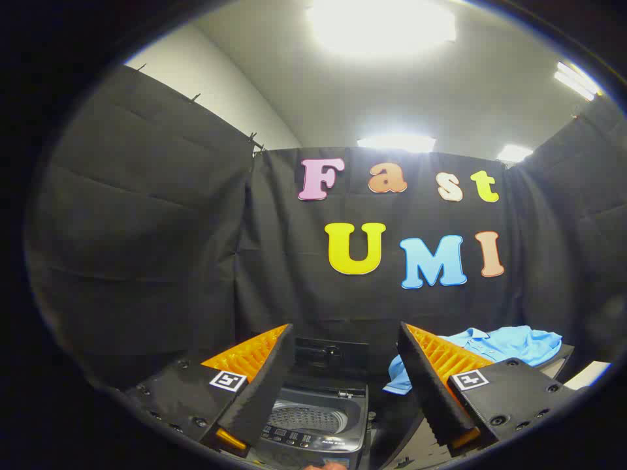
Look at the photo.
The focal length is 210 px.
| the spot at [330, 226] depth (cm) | 117 |
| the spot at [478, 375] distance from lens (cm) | 5 |
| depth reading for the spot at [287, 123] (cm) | 253 |
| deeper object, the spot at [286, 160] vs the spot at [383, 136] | spot at [383, 136] |
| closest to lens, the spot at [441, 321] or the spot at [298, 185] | spot at [441, 321] |
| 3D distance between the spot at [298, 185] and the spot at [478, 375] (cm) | 131 |
